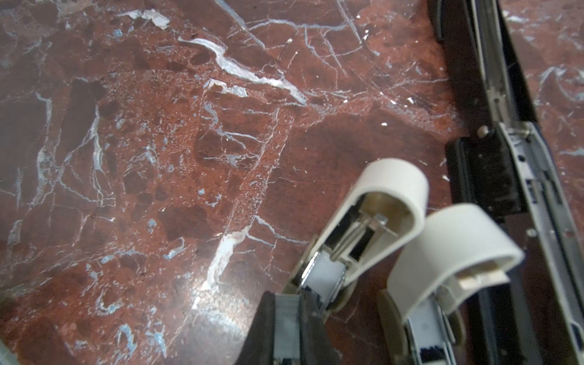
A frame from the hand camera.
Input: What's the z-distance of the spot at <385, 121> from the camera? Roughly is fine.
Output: 141 millimeters
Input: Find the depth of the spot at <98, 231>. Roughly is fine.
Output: 140 millimeters
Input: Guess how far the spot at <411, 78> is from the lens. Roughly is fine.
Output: 147 millimeters
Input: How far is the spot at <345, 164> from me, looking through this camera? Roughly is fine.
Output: 136 millimeters
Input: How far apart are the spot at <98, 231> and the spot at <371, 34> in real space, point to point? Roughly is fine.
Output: 240 millimeters
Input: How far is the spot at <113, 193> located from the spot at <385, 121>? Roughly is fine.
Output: 197 millimeters
